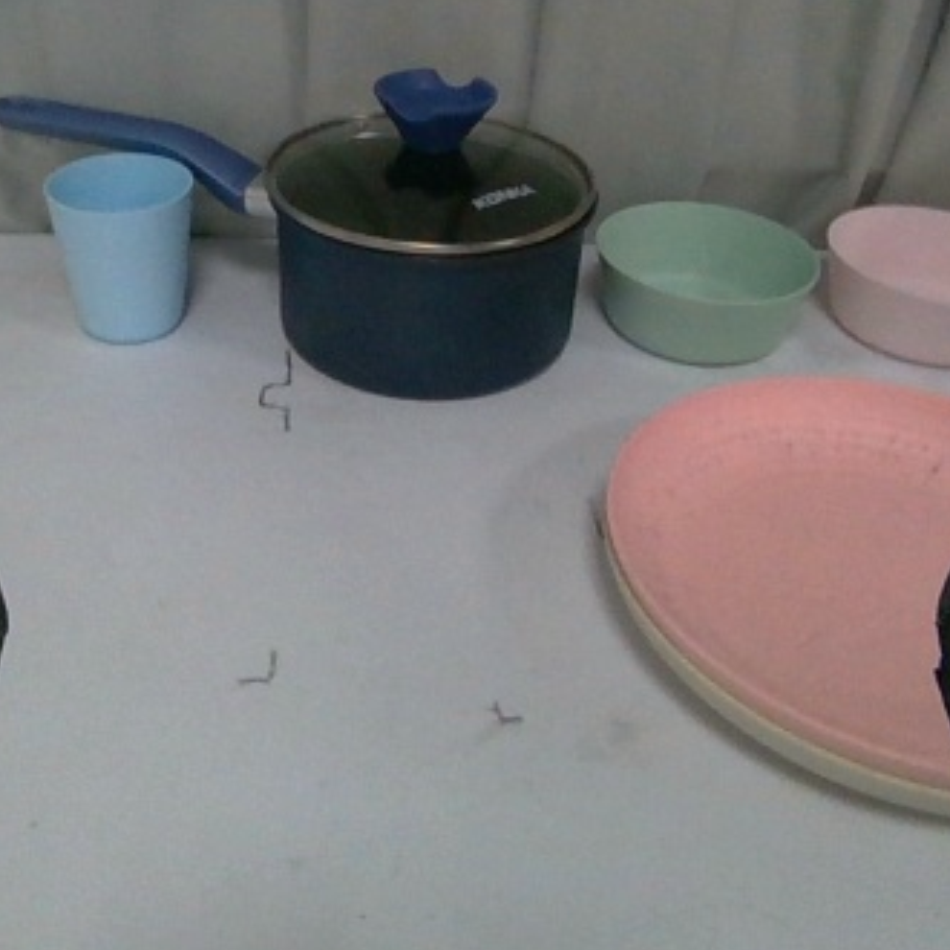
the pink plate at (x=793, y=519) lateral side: Right
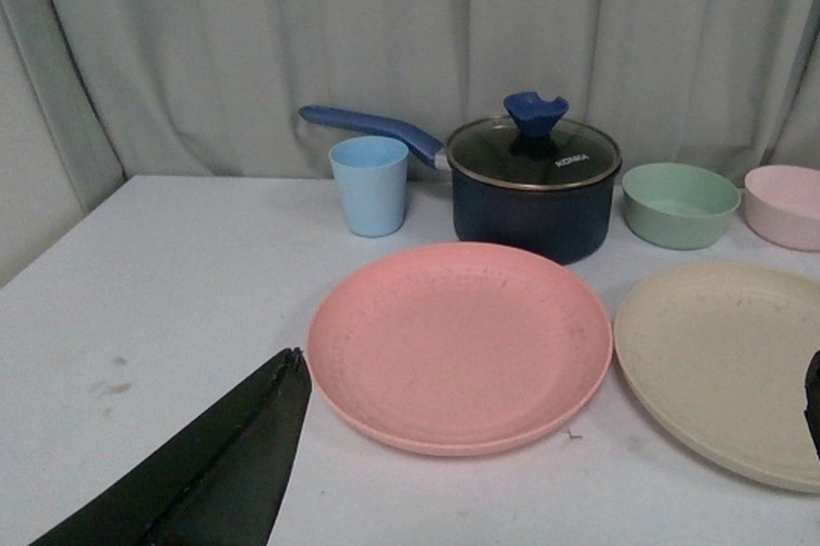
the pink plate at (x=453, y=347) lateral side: Left
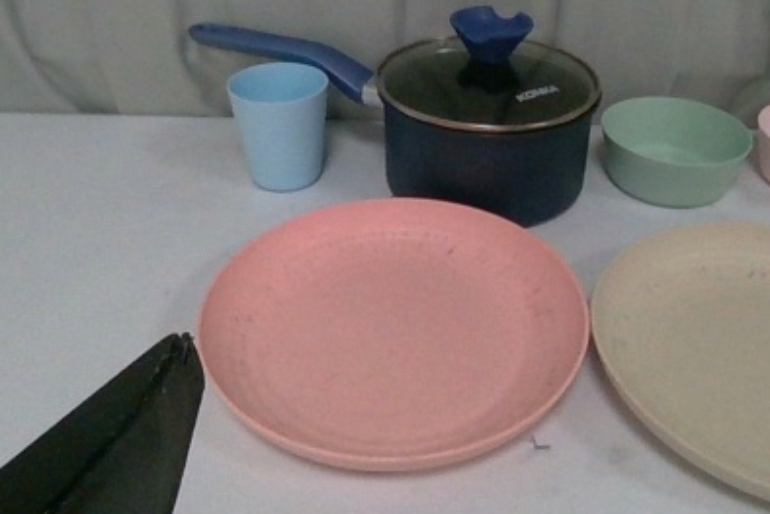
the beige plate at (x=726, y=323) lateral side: Right
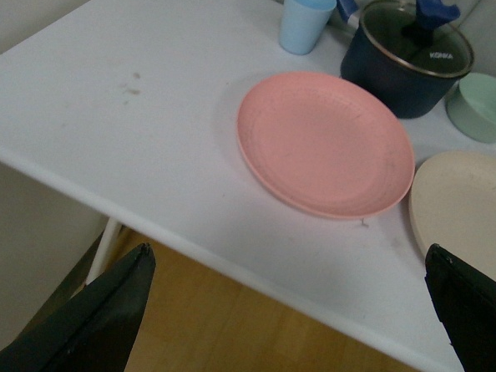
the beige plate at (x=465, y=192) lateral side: Right
